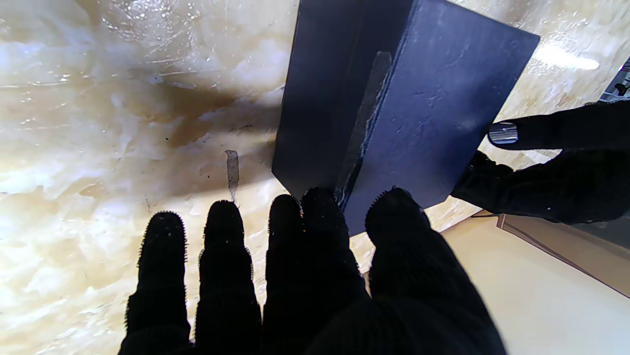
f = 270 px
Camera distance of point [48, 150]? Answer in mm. Looks like 133 millimetres.
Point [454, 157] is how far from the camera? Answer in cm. 19.2 centimetres, roughly.
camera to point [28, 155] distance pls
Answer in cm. Depth: 13.0 centimetres.
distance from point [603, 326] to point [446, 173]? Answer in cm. About 43.8 centimetres.
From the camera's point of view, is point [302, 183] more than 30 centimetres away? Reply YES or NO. NO
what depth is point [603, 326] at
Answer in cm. The camera is 38.1 centimetres from point [603, 326].
